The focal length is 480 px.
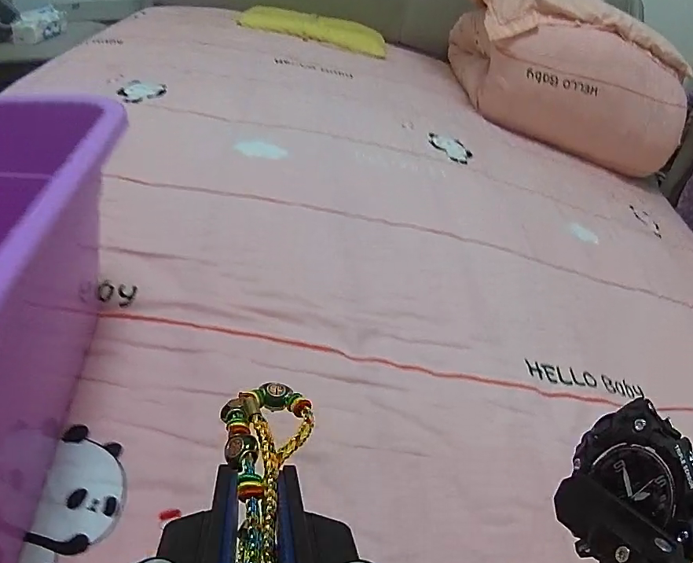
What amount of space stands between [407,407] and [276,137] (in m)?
0.51

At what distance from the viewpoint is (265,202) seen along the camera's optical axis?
0.58 metres

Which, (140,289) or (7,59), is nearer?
(140,289)

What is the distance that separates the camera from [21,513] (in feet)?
0.69

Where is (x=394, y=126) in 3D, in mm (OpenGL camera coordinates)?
(101, 306, -920)

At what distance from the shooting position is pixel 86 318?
32.9 cm

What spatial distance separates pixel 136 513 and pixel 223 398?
114 millimetres

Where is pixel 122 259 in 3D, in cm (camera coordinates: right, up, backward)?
(-21.7, 2.6, -43.5)

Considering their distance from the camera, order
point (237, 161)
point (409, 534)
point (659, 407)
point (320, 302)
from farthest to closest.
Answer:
point (237, 161), point (659, 407), point (320, 302), point (409, 534)

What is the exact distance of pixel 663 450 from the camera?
0.13m

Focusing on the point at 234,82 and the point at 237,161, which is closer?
the point at 237,161

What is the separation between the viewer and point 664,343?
25.06 inches

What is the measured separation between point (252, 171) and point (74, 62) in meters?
0.64

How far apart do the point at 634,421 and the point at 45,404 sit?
30.7 cm

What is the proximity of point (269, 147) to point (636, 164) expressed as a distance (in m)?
1.11

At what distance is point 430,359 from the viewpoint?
0.45 m

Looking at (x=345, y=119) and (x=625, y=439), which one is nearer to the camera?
(x=625, y=439)

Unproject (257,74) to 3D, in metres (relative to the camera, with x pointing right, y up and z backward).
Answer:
(-0.180, 0.471, -1.002)

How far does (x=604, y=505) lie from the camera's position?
0.14 metres

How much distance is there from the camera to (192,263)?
18.05 inches

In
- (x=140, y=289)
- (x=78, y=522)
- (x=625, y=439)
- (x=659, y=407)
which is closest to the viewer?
(x=625, y=439)

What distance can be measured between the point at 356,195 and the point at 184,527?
600 millimetres

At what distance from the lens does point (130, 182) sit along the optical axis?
1.800 ft
